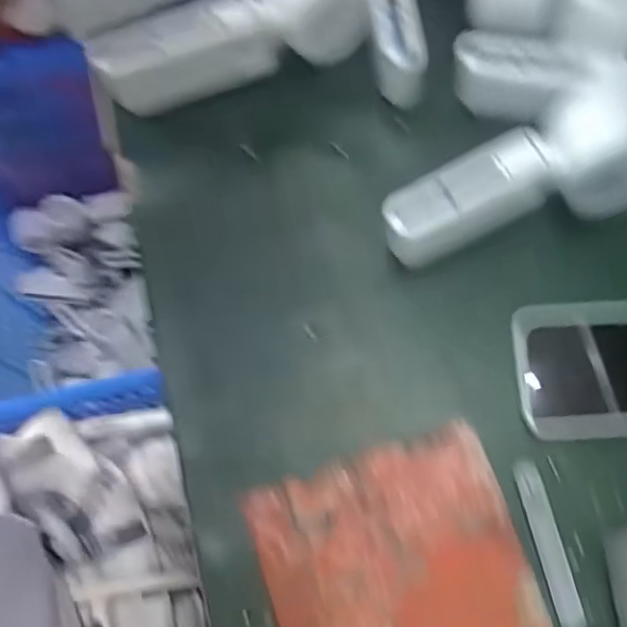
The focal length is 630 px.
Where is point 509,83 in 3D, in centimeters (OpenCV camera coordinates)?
(12.3, -13.5, 40.7)

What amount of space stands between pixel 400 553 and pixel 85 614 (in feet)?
0.878

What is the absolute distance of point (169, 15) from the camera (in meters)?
0.429

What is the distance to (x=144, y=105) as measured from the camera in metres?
0.453

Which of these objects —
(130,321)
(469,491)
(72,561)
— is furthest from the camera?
(130,321)

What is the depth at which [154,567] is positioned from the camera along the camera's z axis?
0.483 m

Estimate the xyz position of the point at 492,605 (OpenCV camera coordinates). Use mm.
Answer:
(90, 147, 286)

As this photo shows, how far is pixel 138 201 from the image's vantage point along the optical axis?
441 millimetres

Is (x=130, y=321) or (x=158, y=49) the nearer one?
(x=158, y=49)

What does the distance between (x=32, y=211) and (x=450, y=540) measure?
1044 millimetres

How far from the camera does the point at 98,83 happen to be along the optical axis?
1.416 feet

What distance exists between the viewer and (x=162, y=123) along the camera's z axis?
1.492ft

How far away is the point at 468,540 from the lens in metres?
0.298

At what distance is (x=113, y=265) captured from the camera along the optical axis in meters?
1.181

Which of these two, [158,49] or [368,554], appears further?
[158,49]

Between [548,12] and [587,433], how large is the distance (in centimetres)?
25.6

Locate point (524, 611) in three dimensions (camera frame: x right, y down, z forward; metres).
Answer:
(0.106, 0.150, 0.284)

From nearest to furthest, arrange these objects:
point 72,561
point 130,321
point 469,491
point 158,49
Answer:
point 469,491, point 158,49, point 72,561, point 130,321

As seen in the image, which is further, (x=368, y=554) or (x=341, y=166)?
(x=341, y=166)

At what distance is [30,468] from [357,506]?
0.989 ft

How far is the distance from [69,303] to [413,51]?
2.919 feet

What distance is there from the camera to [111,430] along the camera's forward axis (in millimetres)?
580

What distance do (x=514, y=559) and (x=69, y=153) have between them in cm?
97.1
